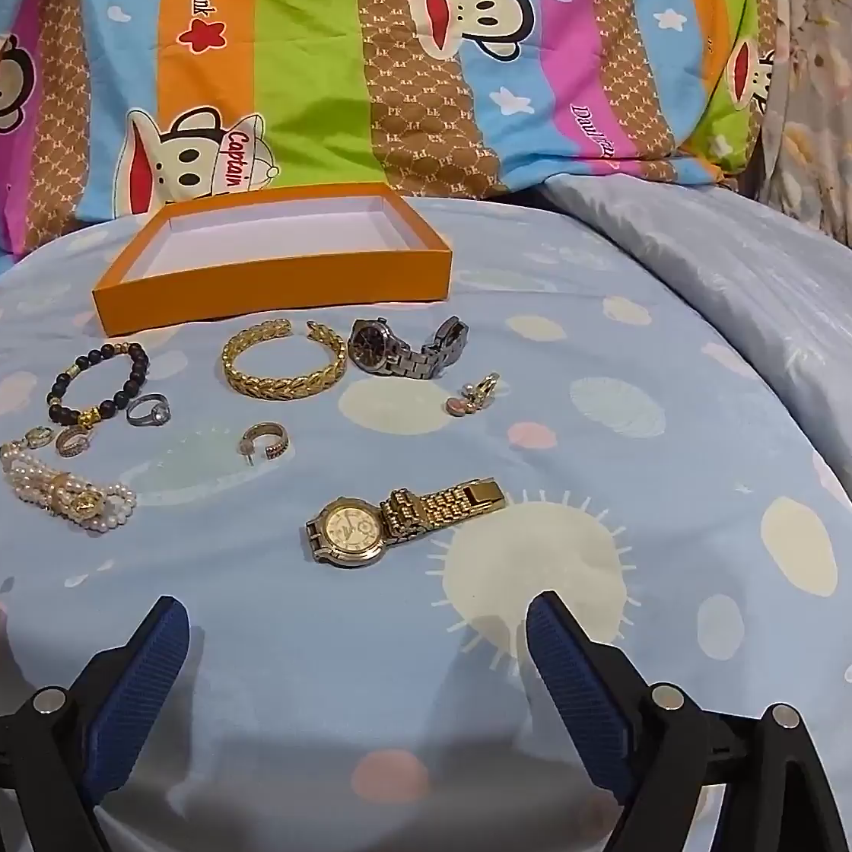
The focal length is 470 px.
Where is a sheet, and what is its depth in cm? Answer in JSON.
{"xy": [357, 770], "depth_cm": 10.2}
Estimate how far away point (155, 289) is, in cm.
22.6
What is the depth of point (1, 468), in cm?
17.5
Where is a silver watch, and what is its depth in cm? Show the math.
Location: (374, 348)
Endpoints: (348, 349), (463, 347)
Size in the image = sqrt((463 - 348)**2 + (349 - 347)**2) = 115 px
True size ~ 5.5 cm
Distance = focal length * true size / size in the image = 470 * 5.5 / 115 = 22.5 cm
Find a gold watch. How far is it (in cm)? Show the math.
Location: (348, 534)
Endpoints: (308, 538), (493, 511)
Size in the image = sqrt((493 - 308)**2 + (538 - 511)**2) = 187 px
True size ~ 6.2 cm
Distance = focal length * true size / size in the image = 470 * 6.2 / 187 = 15.6 cm
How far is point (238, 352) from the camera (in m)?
0.22
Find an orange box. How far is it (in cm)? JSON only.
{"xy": [179, 249], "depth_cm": 34.1}
